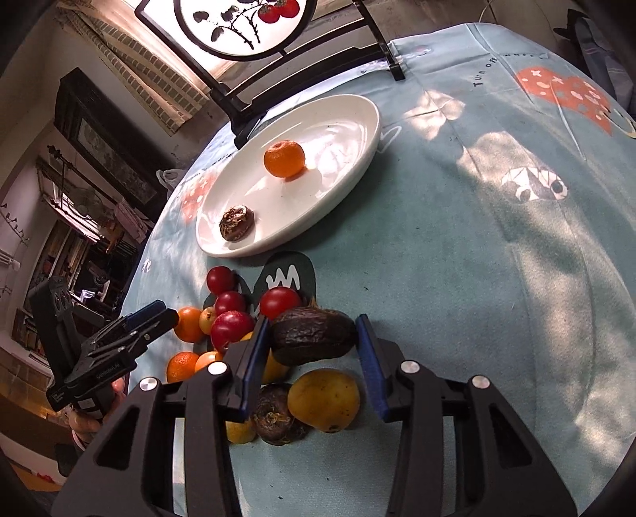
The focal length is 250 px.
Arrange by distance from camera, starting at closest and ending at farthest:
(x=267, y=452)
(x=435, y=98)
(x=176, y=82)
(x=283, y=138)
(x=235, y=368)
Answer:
(x=235, y=368) < (x=267, y=452) < (x=435, y=98) < (x=283, y=138) < (x=176, y=82)

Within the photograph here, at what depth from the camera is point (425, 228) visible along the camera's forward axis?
15.6 cm

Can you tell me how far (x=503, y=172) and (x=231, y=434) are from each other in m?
0.260

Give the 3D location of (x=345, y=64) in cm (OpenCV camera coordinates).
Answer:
(5.4, -35.0, 33.4)

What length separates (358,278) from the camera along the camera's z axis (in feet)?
0.548

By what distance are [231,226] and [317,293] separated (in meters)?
0.127

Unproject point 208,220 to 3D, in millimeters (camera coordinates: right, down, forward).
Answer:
(-141, -52, 299)

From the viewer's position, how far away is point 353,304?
0.159 meters

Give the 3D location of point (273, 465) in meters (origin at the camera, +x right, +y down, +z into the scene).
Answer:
(-0.029, 0.144, 0.124)

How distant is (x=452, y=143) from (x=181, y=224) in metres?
0.451

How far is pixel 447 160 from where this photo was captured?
6.44 inches

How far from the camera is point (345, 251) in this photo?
0.186m

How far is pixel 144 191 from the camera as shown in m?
1.423

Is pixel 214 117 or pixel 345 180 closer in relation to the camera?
pixel 345 180

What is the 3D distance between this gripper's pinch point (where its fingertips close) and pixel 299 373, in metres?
0.051

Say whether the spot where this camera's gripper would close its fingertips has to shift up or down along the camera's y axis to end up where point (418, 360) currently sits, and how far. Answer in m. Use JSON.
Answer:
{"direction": "down", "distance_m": 0.019}

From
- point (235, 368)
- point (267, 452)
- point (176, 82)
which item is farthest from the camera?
point (176, 82)

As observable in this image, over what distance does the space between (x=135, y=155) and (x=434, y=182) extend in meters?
1.738

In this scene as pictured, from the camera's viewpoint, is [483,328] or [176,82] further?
[176,82]

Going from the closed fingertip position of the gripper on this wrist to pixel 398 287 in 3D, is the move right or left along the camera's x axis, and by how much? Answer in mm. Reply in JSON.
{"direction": "right", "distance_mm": 51}

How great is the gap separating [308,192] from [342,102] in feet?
0.467

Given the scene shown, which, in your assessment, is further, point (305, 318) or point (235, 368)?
point (305, 318)

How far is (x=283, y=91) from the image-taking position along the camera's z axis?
1.336ft

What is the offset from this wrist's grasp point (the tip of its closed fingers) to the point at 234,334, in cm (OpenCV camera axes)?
(-6.0, 1.9, 3.8)

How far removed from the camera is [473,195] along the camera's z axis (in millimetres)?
141

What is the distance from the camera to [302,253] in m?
0.202

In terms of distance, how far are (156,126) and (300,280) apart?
5.467 ft
